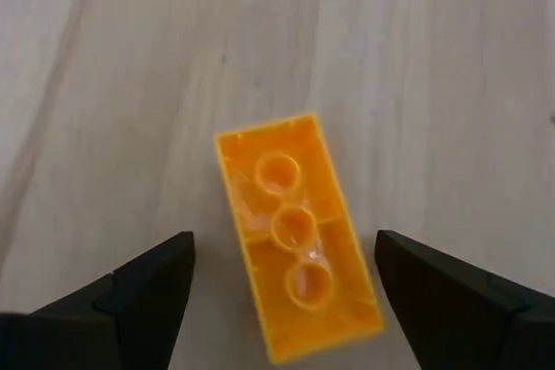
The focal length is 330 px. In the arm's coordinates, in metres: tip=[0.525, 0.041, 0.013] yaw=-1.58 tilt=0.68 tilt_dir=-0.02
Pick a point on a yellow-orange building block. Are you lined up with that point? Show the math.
Yellow-orange building block: pixel (296, 236)
Going straight down, the gripper lands at: (282, 243)
Offset right in the image ≈ 0.002 m
Offset up in the image ≈ 0.000 m
Image right, in the arm's axes = (cos(yaw), sin(yaw)) = (cos(-1.58), sin(-1.58)) = (-0.009, -1.000)
Image up, in the arm's axes = (-sin(yaw), cos(yaw)) = (1.000, -0.009)
Move = offset right × image right + offset up × image up = 0.002 × (-0.009, -1.000) + 0.000 × (1.000, -0.009) = (0.000, -0.002) m
Goal = tip + move = (0.525, 0.041) + (0.000, -0.002) = (0.525, 0.039) m
Length of the move = √(0.000² + (-0.002)²) = 0.002 m
Lined up (within 0.02 m)? 0.002 < 0.02, so yes
